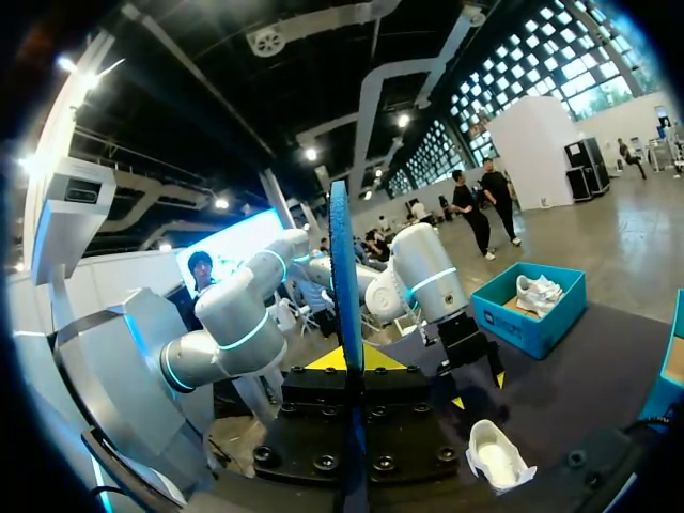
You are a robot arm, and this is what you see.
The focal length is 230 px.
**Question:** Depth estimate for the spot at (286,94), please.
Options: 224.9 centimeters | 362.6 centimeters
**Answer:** 362.6 centimeters

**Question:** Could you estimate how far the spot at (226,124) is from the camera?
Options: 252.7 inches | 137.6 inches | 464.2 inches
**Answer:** 137.6 inches

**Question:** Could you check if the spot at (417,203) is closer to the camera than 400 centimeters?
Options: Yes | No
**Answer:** No

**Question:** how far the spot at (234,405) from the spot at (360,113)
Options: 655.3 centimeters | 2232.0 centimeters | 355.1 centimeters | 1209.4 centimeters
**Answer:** 655.3 centimeters

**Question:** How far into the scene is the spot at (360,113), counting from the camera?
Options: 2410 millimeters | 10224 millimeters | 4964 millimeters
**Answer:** 4964 millimeters

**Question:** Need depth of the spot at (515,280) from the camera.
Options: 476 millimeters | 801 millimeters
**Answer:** 801 millimeters

